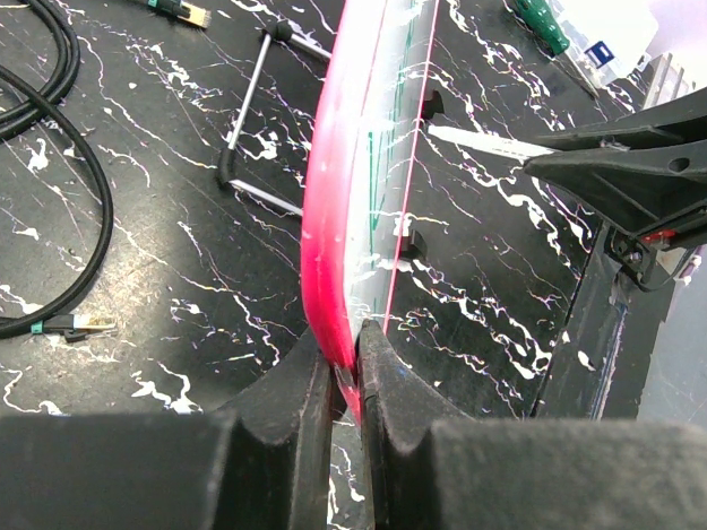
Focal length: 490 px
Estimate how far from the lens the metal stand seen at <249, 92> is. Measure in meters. 0.38
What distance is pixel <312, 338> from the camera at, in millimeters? 118
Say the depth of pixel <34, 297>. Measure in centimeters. 28
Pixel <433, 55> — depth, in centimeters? 48
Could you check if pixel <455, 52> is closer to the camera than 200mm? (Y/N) N
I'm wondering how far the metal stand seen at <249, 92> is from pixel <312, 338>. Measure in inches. 12
